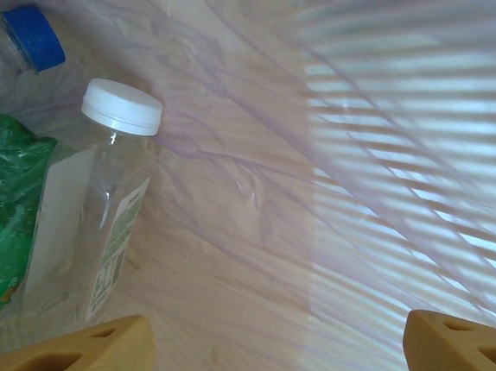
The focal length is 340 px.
(1) Which direction and how far sideways to align the fingertips with the green bottle near (26, 153), in inches?
Solution: That's 5.3 inches left.
(2) Which direction and how far sideways to align the fingertips with the blue cap near (29, 28), in inches?
Solution: That's 5.0 inches left.
(3) Which direction and how far sideways to align the fingertips with the bin near (352, 179), in inches?
Solution: That's 1.1 inches right.
